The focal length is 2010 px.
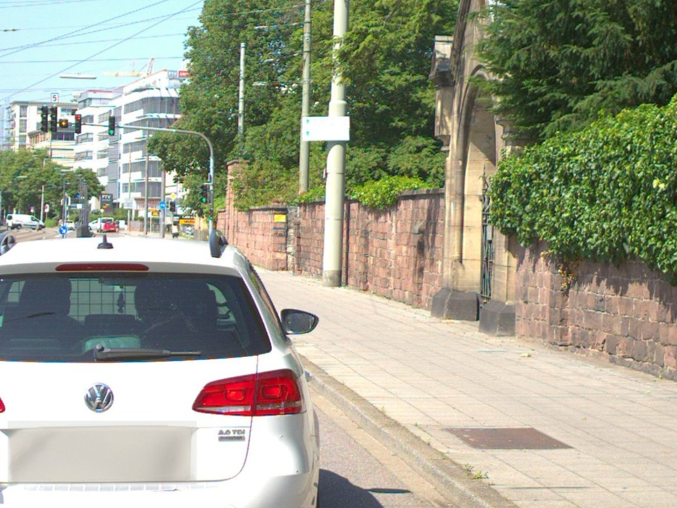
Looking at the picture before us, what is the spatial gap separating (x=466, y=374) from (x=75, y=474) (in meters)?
12.0

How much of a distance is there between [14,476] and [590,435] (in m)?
7.28

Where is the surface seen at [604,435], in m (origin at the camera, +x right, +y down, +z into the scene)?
(1.80, 1.22, 13.63)

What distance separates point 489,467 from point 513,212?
13413 millimetres

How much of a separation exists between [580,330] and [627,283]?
1.80m

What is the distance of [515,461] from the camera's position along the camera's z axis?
12056 millimetres

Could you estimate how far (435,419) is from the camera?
580 inches

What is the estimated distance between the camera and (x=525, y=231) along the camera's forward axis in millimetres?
25162

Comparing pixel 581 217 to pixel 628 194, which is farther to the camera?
pixel 581 217

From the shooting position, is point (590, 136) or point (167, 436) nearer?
point (167, 436)

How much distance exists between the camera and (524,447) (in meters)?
12.6

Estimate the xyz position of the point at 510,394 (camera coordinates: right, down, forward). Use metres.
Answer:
(1.43, 1.16, 16.73)

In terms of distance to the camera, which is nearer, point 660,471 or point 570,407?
point 660,471

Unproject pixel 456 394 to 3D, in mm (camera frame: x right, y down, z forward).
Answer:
(984, 1158, 16734)

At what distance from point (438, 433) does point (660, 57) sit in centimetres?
1001

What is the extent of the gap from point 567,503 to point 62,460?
387 centimetres

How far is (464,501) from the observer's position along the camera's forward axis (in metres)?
10.9

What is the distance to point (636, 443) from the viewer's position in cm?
1271

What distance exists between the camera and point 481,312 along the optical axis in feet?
88.2

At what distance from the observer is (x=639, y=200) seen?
61.8 feet

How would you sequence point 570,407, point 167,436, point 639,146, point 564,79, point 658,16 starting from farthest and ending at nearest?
point 564,79, point 658,16, point 639,146, point 570,407, point 167,436

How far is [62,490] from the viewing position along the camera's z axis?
6957 millimetres

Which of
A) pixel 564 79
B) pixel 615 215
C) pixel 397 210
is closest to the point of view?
pixel 615 215
